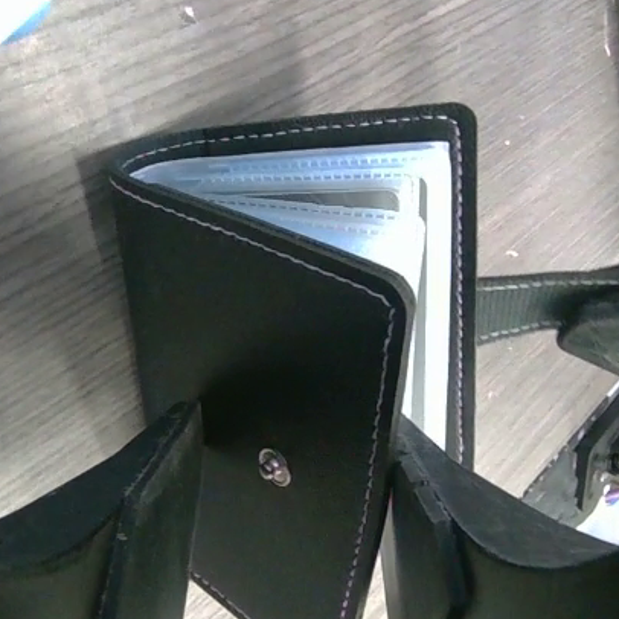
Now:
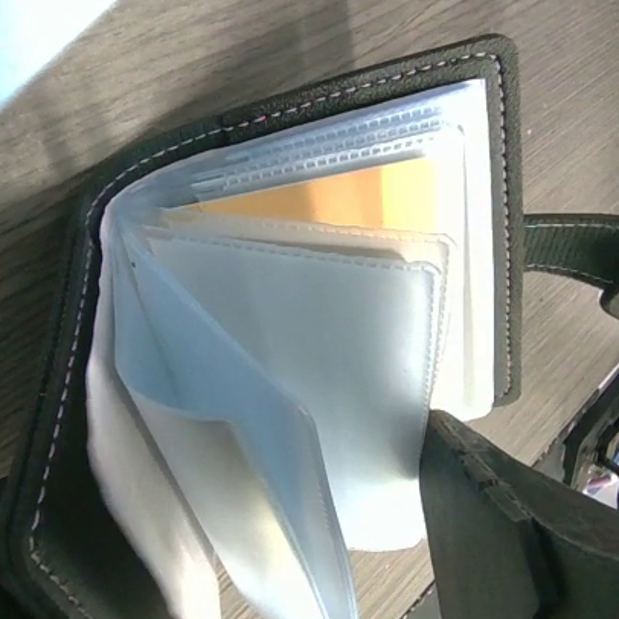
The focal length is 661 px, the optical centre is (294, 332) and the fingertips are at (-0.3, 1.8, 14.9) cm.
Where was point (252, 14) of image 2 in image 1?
[220, 43]
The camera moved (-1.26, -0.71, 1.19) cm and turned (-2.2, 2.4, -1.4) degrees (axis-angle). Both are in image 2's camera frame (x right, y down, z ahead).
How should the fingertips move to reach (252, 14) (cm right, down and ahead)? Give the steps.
Match in image 1: (220, 43)
Lens distortion: small
With the camera's turn undone = (220, 43) rotated by (2.2, -2.4, 1.4) degrees = (198, 8)
Parallax in x = 198 - 252 = -54 px
Pixels from centre = 198 - 294 = -96 px
Depth = (focal length · move right - pixels from centre · move ahead) / parallax = (661 · (-1.26) - (-96) · 1.19) / (-54) = (-832.86 - (-114.24)) / (-54) = -718.62 / (-54) = 13.3 cm
Right of the camera = (x - centre x) · depth / focal length = (252 - 294) · 13.3 / 661 = -0.8 cm
Down from the camera = (y - centre y) · depth / focal length = (14 - 332) · 13.3 / 661 = -6.4 cm
From the fingertips = (right, down, depth) - fingertips = (-0.8, -6.4, 13.3) - (-0.3, 1.8, 14.9) = (-0.5, -8.2, -1.6) cm
Is that point where the fingertips would close? no
